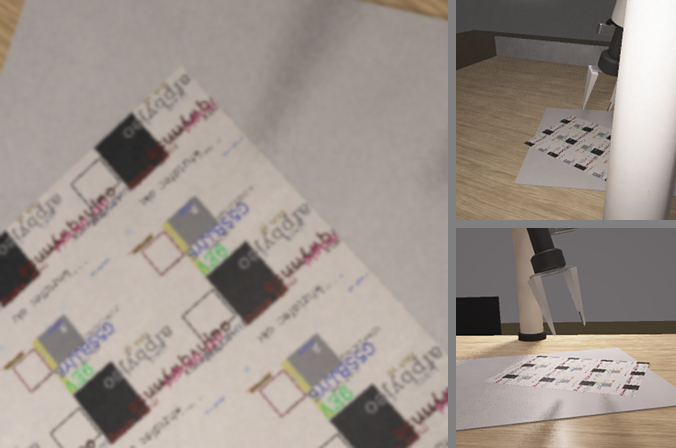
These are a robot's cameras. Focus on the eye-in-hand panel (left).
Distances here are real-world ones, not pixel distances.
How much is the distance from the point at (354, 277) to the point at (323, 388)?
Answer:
about 4.9 cm
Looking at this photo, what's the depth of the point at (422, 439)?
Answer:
about 25.1 cm
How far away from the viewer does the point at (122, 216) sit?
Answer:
about 28.5 cm
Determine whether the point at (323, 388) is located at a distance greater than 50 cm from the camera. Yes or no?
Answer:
no
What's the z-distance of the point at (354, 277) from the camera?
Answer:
about 26.5 cm
